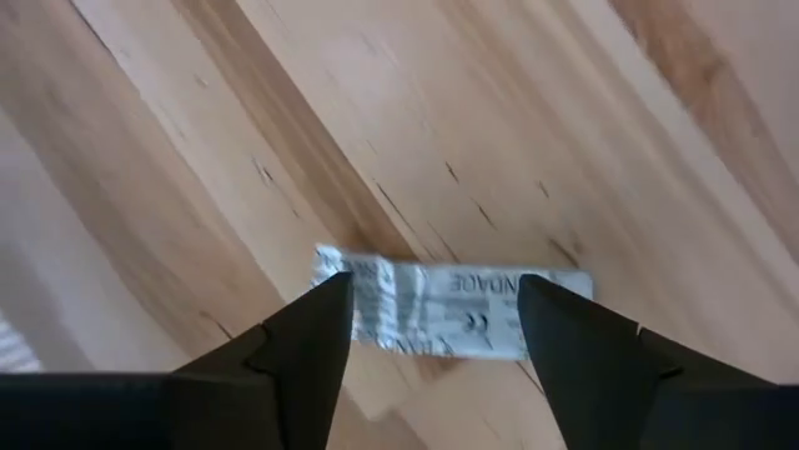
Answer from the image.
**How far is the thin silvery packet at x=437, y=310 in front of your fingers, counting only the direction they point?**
Roughly 0.012 metres ahead of the tips.

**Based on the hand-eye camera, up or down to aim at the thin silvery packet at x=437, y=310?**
Down, as the camera sees it.

